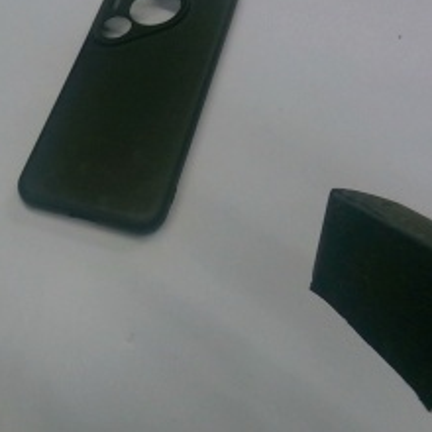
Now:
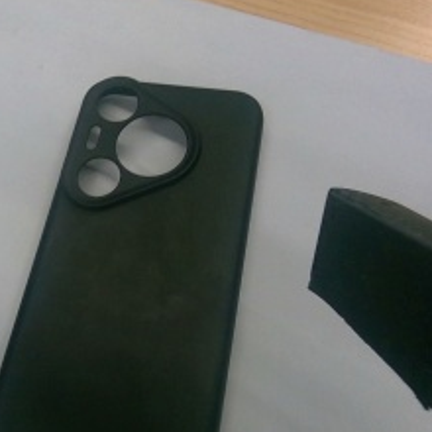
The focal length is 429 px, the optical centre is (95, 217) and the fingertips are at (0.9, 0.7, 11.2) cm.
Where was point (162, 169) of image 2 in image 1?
[160, 20]
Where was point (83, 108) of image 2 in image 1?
out of view
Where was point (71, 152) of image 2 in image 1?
[100, 12]
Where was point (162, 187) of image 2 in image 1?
[159, 31]
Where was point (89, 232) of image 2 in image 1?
[105, 59]
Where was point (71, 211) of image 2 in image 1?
[95, 48]
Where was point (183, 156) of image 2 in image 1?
[177, 15]
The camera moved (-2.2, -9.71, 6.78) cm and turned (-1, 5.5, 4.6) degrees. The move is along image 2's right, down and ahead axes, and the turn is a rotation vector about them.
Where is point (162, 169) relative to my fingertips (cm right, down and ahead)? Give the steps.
Same point in image 1: (160, 20)
Lens distortion: small
Corrected for the turn = (160, 20) rotated by (1, -5.5, -4.6) degrees = (103, 10)
Disparity in y = 10 - 169 = -159 px
Pixels from centre = 10 - 217 = -207 px
Depth = (focal length · move down - pixels from centre · move ahead) / disparity = (429 · (-9.71) - (-207) · 6.78) / (-159) = (-4165.59 - (-1403.46)) / (-159) = -2762.13 / (-159) = 17.4 cm
Right of the camera = (x - centre x) · depth / focal length = (162 - 95) · 17.4 / 429 = 2.7 cm
Down from the camera = (y - centre y) · depth / focal length = (169 - 217) · 17.4 / 429 = -1.9 cm
Offset = (right, down, depth) - fingertips = (2.7, -1.9, 17.4) - (0.9, 0.7, 11.2) = (1.8, -2.6, 6.2) cm
If I closed now, would that point be between the fingertips? no
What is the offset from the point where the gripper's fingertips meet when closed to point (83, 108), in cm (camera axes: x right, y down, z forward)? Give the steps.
Same point in image 1: out of view, so can't triangulate
Depth by eye ≈ 18.9 cm
Right of the camera = (x - centre x) · depth / focal length = (83 - 95) · 18.9 / 429 = -0.5 cm
Down from the camera = (y - centre y) · depth / focal length = (108 - 217) · 18.9 / 429 = -4.8 cm
Offset = (right, down, depth) - fingertips = (-0.5, -4.8, 18.9) - (0.9, 0.7, 11.2) = (-1.4, -5.5, 7.7) cm
If I closed now, would that point be between the fingertips? no
